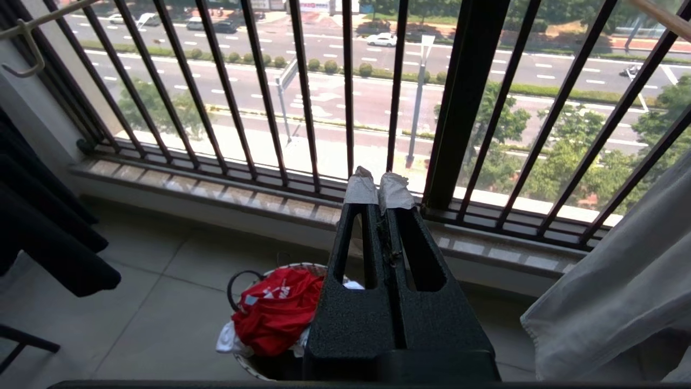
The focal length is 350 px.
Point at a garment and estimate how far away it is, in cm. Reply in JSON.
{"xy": [274, 315], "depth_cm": 88.8}
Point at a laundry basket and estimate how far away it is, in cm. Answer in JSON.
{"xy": [262, 366], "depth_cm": 91.2}
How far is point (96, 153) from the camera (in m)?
1.50
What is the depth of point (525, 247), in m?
1.14
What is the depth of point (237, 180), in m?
1.34
